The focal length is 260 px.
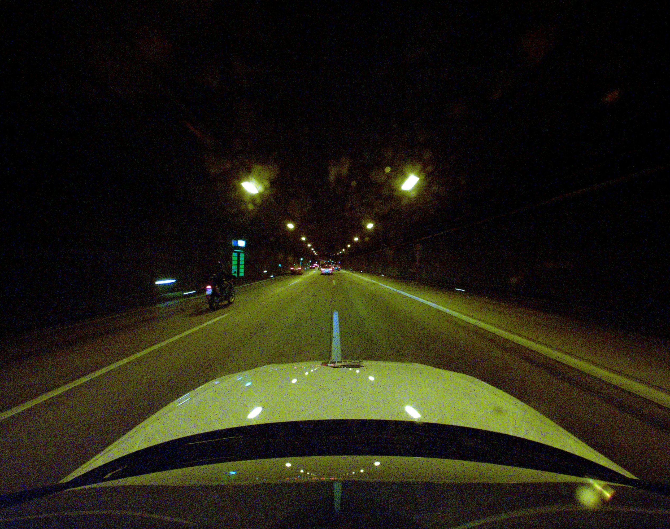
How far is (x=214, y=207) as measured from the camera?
16394 millimetres

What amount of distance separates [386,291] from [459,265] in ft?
16.4

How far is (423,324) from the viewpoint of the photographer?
632 centimetres

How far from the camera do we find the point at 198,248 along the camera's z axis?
1639 cm

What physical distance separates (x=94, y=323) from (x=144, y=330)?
7.25 ft

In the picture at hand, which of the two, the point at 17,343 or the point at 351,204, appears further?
the point at 351,204

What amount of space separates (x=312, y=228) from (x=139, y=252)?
51.4 feet

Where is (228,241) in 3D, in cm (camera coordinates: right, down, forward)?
(-870, -187, 2109)

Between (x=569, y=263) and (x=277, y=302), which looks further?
(x=277, y=302)

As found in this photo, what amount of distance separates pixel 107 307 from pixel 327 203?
10785mm

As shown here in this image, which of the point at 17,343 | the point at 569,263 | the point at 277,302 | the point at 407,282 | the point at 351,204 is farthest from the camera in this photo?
the point at 407,282

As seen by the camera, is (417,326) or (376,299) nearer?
(417,326)

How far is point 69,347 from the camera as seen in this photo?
516 cm

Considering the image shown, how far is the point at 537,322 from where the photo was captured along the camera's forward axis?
6246 millimetres

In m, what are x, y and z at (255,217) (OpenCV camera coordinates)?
(-6.16, -3.59, 20.15)

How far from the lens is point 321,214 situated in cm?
1801

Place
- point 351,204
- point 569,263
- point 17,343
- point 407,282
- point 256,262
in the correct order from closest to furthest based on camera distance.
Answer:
point 17,343 → point 569,263 → point 351,204 → point 407,282 → point 256,262

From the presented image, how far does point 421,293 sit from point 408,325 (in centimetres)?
726

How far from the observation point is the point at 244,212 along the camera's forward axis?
58.6ft

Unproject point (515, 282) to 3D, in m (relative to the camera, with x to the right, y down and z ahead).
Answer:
(7.45, 0.74, 10.49)

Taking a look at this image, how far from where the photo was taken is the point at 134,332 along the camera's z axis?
620 centimetres

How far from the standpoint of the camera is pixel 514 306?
8.57m

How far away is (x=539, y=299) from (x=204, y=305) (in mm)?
11400
